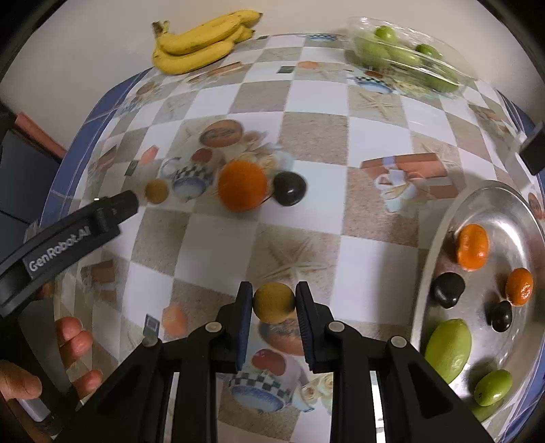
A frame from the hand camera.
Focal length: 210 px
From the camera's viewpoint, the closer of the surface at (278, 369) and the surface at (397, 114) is the surface at (278, 369).
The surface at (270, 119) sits 193 millimetres from the camera.
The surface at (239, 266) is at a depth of 162 millimetres.
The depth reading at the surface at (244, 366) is 139 millimetres.
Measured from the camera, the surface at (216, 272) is 164 millimetres away.
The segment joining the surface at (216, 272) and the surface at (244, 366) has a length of 80 millimetres.
